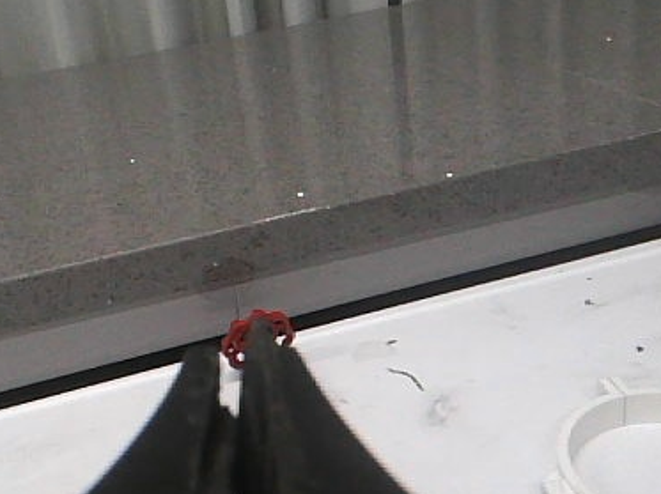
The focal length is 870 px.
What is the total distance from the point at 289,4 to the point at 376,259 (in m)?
0.65

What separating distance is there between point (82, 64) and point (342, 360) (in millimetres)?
702

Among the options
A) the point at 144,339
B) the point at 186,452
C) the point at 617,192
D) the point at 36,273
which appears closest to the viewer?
the point at 186,452

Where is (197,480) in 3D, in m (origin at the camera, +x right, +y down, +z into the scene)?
(-0.013, 0.022, 0.083)

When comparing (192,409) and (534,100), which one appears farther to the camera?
(534,100)

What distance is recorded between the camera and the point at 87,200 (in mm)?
681

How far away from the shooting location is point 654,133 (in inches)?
26.84

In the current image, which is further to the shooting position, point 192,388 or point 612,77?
point 612,77

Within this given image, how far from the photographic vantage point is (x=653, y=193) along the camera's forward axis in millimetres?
721

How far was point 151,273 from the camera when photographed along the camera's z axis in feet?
1.97

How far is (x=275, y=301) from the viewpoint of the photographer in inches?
25.38

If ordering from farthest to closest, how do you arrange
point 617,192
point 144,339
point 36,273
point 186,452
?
point 617,192 > point 144,339 > point 36,273 > point 186,452

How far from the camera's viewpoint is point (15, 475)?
0.53 meters

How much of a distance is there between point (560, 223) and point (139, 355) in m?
0.34

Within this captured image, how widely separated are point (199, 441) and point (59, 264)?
1.704ft

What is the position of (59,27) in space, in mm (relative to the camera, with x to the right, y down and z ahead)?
(-353, -287, 1099)

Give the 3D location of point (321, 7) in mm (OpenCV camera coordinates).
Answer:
(-13, -343, 1238)

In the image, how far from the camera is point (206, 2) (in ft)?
3.88

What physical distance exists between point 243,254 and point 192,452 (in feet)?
1.74

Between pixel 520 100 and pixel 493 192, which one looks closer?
pixel 493 192

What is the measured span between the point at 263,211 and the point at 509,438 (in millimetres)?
226

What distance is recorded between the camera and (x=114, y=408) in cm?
58.9

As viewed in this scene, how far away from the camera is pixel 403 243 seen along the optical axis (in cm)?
65.8
